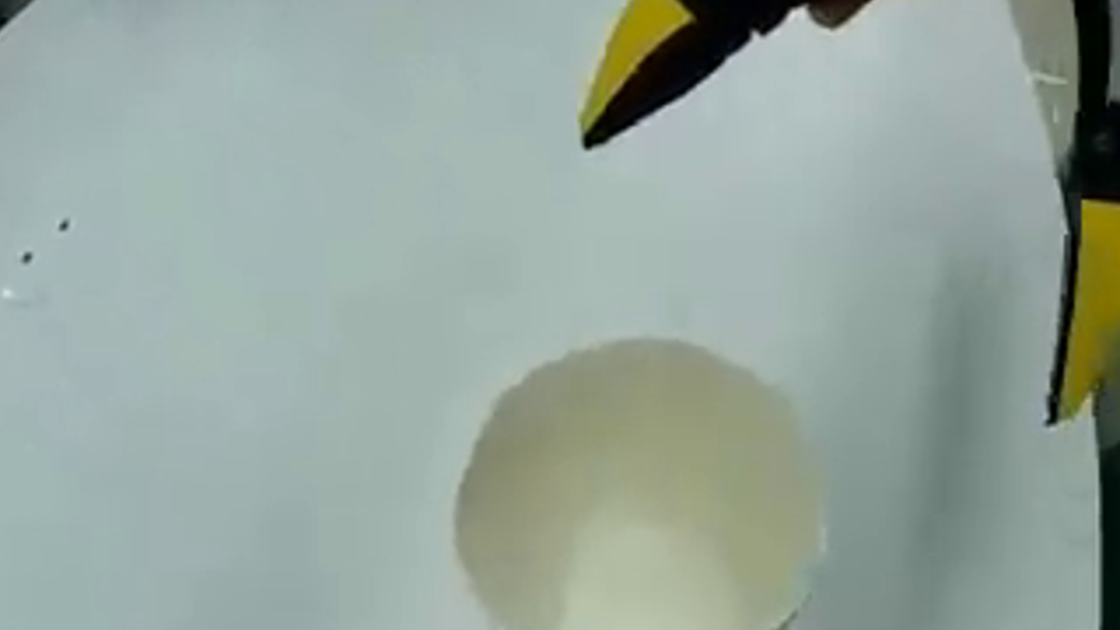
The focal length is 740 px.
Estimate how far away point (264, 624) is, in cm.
24.5
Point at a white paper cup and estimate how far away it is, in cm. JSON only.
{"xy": [642, 505], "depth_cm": 15.4}
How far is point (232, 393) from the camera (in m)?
0.301
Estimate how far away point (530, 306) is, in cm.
31.9
